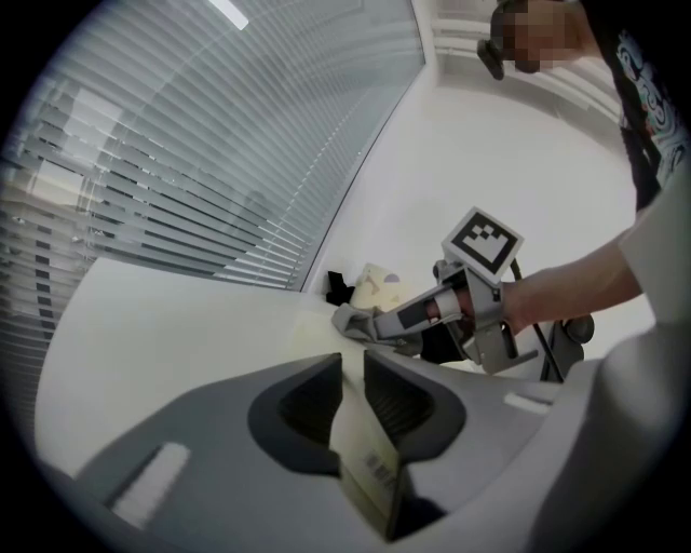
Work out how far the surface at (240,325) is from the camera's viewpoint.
about 7.3 inches

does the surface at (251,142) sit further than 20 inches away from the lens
no

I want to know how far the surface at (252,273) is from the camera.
about 15.2 inches

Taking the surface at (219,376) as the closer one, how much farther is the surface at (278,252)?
about 13.2 inches

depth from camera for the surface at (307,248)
about 20.4 inches

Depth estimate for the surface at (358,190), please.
about 22.1 inches

